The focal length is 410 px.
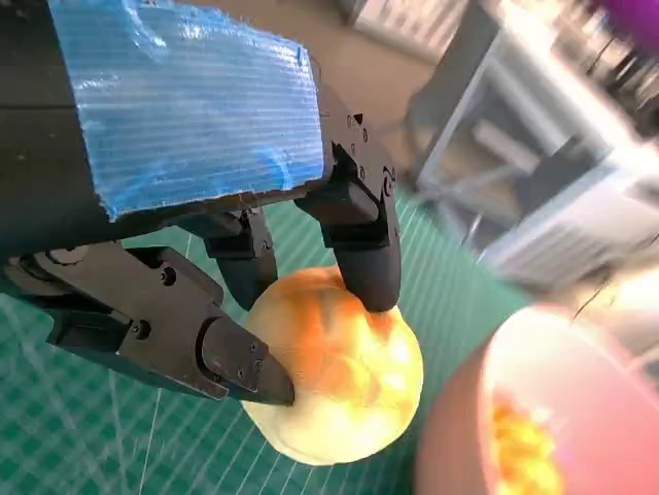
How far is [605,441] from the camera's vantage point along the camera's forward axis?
0.259 meters

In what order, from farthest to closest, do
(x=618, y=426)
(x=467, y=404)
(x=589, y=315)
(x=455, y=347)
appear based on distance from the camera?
1. (x=589, y=315)
2. (x=455, y=347)
3. (x=618, y=426)
4. (x=467, y=404)

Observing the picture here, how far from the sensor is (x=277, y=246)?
0.951 feet

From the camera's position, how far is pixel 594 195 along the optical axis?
4.265 ft

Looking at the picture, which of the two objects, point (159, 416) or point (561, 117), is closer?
point (159, 416)

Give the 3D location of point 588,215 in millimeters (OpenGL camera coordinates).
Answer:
(916, 124, -1409)

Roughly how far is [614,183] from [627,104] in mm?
409

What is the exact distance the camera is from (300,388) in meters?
0.122

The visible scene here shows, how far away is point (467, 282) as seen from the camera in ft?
1.312

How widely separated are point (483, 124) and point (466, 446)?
1305 mm

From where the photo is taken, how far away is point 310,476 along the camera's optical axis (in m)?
0.210

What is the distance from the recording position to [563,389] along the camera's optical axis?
0.264m

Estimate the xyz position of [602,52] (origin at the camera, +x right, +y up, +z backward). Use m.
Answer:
(1.003, 0.722, -1.460)

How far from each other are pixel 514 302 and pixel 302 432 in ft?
1.183

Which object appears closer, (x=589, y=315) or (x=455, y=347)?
(x=455, y=347)

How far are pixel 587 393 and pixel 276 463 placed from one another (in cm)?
20.4

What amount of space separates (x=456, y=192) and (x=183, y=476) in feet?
4.093

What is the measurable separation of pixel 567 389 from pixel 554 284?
187.3cm

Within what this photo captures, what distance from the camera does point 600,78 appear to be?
4.851ft

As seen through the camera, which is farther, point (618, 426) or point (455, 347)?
point (455, 347)

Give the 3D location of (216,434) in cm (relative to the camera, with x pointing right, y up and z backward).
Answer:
(-5.5, -9.0, -19.7)

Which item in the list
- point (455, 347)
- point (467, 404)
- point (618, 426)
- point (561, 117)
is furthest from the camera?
point (561, 117)

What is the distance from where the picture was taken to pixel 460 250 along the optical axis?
0.427 metres
